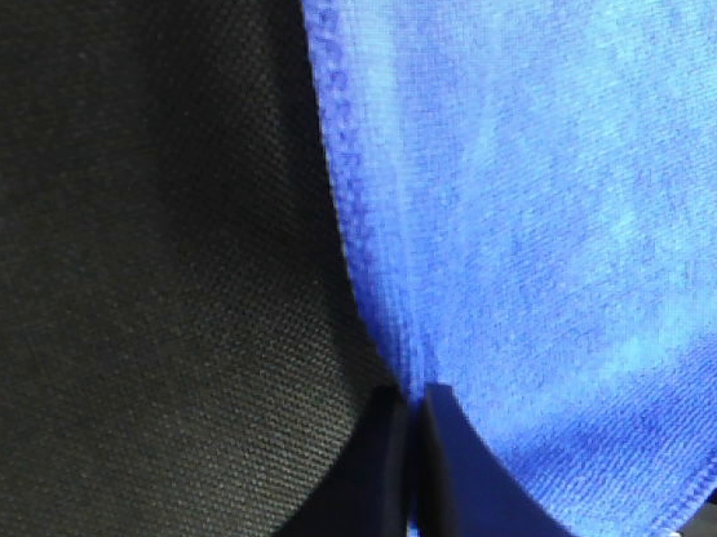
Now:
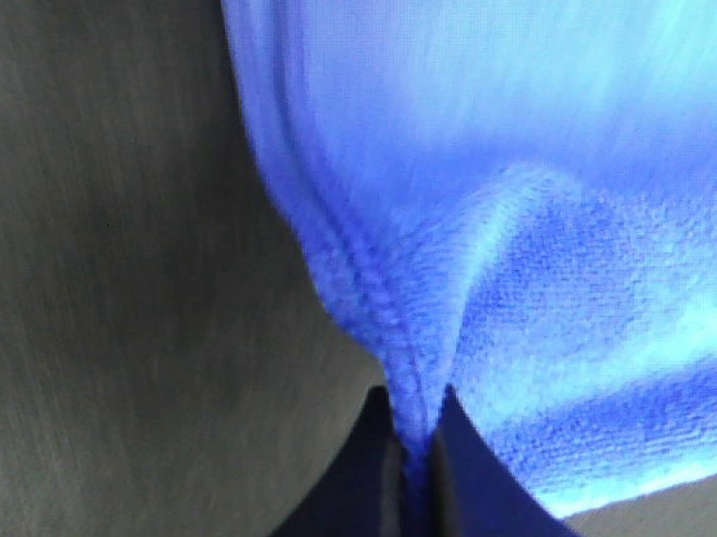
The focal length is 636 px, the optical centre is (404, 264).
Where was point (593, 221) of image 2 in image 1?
out of view
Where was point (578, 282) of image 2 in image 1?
out of view
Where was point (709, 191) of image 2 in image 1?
out of view
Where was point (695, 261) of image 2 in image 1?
out of view
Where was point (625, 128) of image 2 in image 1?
out of view
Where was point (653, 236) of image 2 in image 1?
out of view
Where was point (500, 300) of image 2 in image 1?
out of view
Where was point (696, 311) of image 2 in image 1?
out of view
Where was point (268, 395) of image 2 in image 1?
out of view
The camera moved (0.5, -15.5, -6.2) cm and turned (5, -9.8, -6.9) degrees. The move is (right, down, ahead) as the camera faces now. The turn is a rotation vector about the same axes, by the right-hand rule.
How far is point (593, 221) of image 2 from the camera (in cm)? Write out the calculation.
Match in image 1: out of view, so can't triangulate
Depth ≈ 16.4 cm
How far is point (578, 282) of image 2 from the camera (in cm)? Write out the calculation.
Match in image 1: out of view, so can't triangulate
Depth ≈ 16.5 cm
